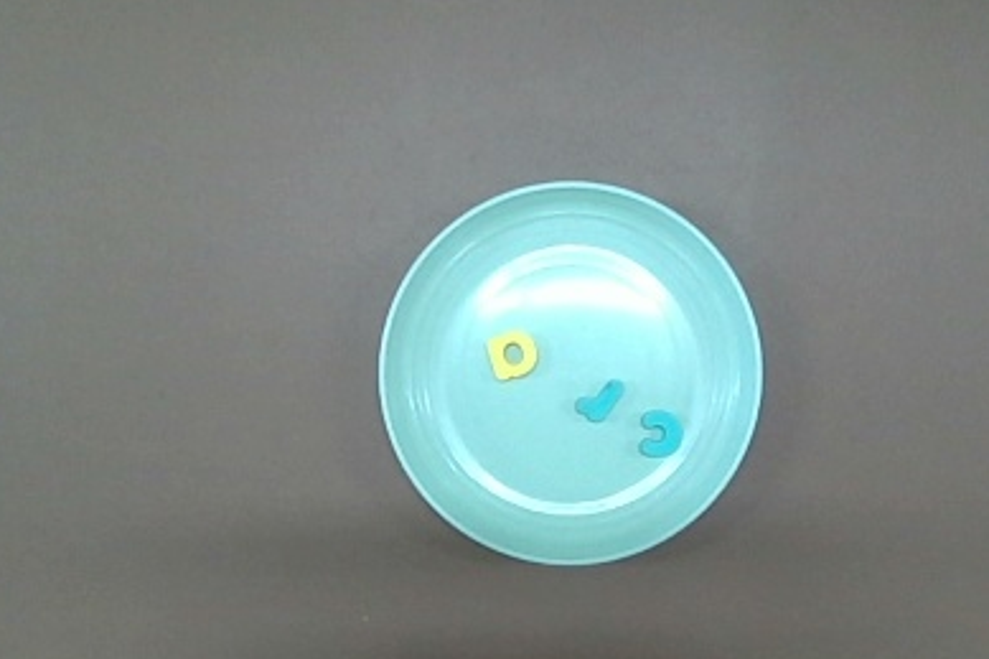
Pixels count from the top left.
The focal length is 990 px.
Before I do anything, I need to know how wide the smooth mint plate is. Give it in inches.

around 7.8 inches

